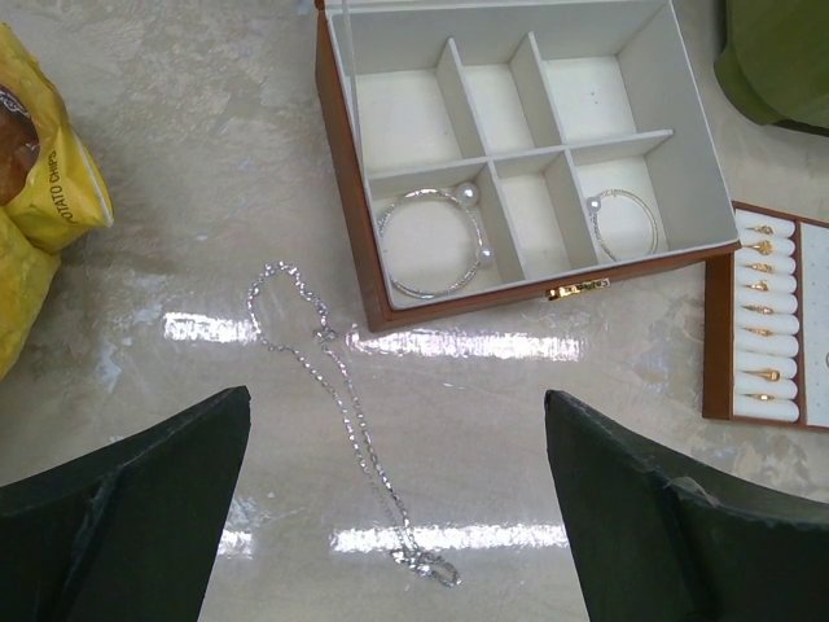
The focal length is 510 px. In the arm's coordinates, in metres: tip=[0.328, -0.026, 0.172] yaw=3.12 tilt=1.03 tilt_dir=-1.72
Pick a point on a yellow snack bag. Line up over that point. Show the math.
Yellow snack bag: pixel (53, 191)
Where the gripper would land: (351, 400)
Error right in the picture ~ -0.135 m
Error up in the picture ~ 0.087 m
Picture right, in the arm's axes = (cos(yaw), sin(yaw)) = (cos(3.12), sin(3.12)) = (-1.000, 0.022)
Picture up, in the arm's axes = (-sin(yaw), cos(yaw)) = (-0.022, -1.000)
Move = error right * picture right + error up * picture up = -0.135 * (-1.000, 0.022) + 0.087 * (-0.022, -1.000) = (0.133, -0.090) m
New position = tip + move = (0.328, -0.026) + (0.133, -0.090) = (0.461, -0.116) m
Distance to move = sqrt(0.133**2 + (-0.090)**2) = 0.161 m
Already lined up (within 0.02 m)? 0.161 >= 0.02, so no
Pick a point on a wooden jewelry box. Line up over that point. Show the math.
Wooden jewelry box: pixel (593, 128)
Where the gripper would land: (351, 400)
Error right in the picture ~ 0.168 m
Error up in the picture ~ 0.193 m
Picture right, in the arm's axes = (cos(yaw), sin(yaw)) = (cos(3.12), sin(3.12)) = (-1.000, 0.022)
Picture up, in the arm's axes = (-sin(yaw), cos(yaw)) = (-0.022, -1.000)
Move = error right * picture right + error up * picture up = 0.168 * (-1.000, 0.022) + 0.193 * (-0.022, -1.000) = (-0.172, -0.189) m
New position = tip + move = (0.328, -0.026) + (-0.172, -0.189) = (0.156, -0.215) m
Distance to move = sqrt((-0.172)**2 + (-0.189)**2) = 0.256 m
Already lined up (within 0.02 m)? 0.256 >= 0.02, so no
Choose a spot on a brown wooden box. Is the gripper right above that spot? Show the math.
Brown wooden box: pixel (720, 369)
Where the gripper would land: (351, 400)
Error right in the picture ~ 0.252 m
Error up in the picture ~ 0.020 m
Picture right, in the arm's axes = (cos(yaw), sin(yaw)) = (cos(3.12), sin(3.12)) = (-1.000, 0.022)
Picture up, in the arm's axes = (-sin(yaw), cos(yaw)) = (-0.022, -1.000)
Move = error right * picture right + error up * picture up = 0.252 * (-1.000, 0.022) + 0.020 * (-0.022, -1.000) = (-0.252, -0.014) m
New position = tip + move = (0.328, -0.026) + (-0.252, -0.014) = (0.076, -0.040) m
Distance to move = sqrt((-0.252)**2 + (-0.014)**2) = 0.252 m
Lined up (within 0.02 m)? 0.252 >= 0.02, so no
